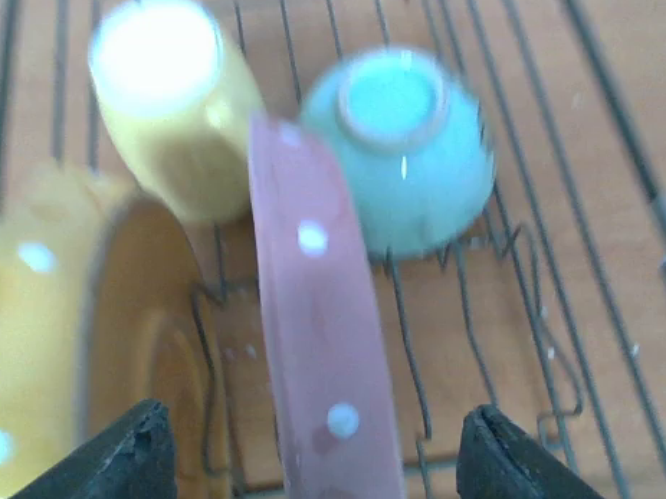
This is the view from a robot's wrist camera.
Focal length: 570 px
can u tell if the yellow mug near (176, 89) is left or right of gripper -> left
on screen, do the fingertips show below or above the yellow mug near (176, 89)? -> below
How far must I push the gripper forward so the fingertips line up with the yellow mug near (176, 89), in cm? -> 16.3 centimeters
